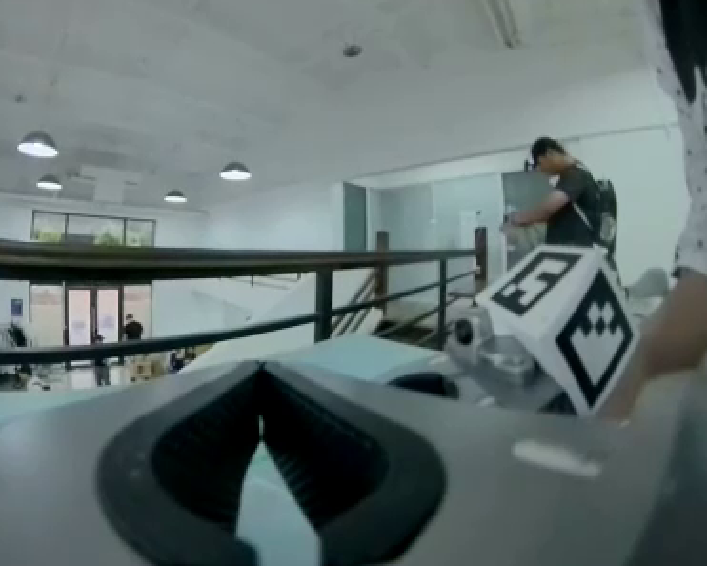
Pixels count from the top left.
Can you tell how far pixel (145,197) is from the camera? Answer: 216.6 in from the camera.
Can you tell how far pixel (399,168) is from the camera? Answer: 173.6 in from the camera.
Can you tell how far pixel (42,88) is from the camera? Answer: 82.4 in from the camera.
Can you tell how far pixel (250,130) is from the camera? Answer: 211.0 in from the camera.
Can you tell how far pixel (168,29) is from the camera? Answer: 85.9 in from the camera.
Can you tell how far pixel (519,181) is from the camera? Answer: 213.5 in from the camera.
